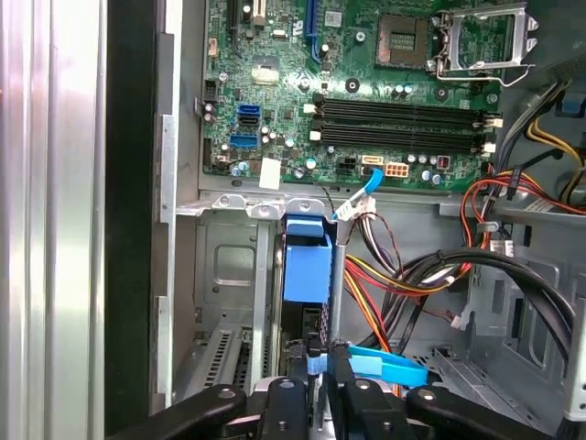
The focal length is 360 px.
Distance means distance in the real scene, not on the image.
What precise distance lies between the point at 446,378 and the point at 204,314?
0.701 feet

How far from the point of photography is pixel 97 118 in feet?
1.036

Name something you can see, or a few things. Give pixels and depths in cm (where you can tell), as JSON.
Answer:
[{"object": "blue data cable", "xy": [389, 368]}, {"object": "disk", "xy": [307, 258], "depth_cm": 17.0}]

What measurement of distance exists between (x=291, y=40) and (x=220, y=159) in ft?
0.377

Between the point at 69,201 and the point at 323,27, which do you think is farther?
the point at 69,201

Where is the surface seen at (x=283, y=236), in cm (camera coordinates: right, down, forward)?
(-0.4, 0.6, 17.4)

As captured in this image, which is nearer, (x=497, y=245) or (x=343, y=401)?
(x=343, y=401)

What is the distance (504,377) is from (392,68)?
0.868 feet

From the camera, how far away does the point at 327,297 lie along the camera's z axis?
17.2cm

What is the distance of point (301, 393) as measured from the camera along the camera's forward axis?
10.6 centimetres

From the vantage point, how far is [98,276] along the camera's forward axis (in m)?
0.328

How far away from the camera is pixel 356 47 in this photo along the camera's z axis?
0.984 feet

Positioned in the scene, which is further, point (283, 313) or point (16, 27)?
point (16, 27)

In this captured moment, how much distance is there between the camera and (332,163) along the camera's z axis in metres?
0.307

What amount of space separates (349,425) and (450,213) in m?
0.261

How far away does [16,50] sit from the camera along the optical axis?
1.007 feet

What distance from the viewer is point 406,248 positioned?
0.329 m

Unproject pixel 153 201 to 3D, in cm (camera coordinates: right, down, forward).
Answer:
(-5.8, -1.0, 15.0)
